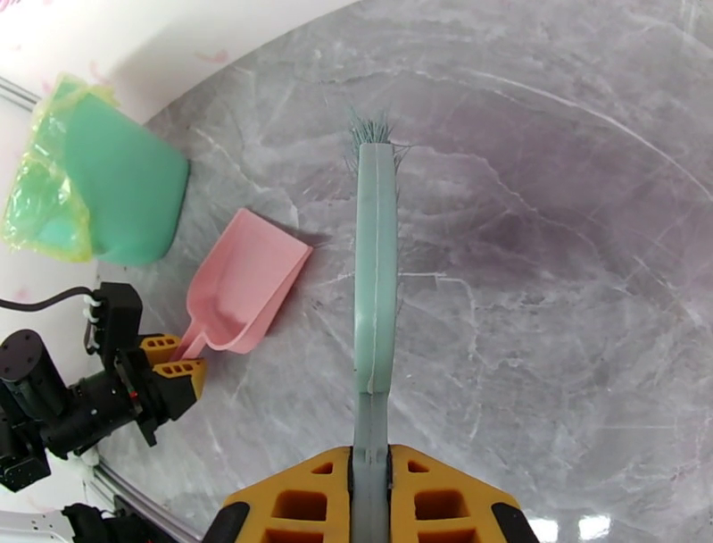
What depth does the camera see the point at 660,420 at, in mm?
176 mm
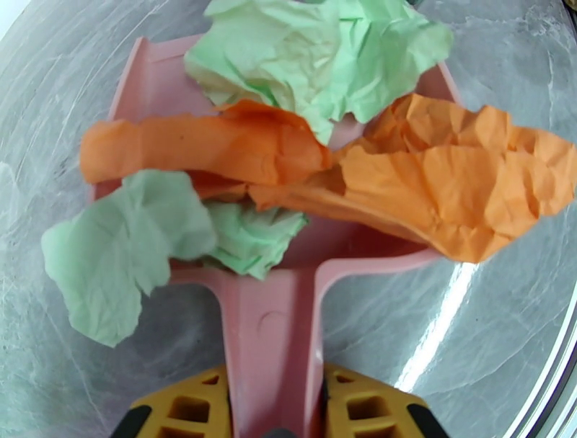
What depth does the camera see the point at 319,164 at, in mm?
78 mm
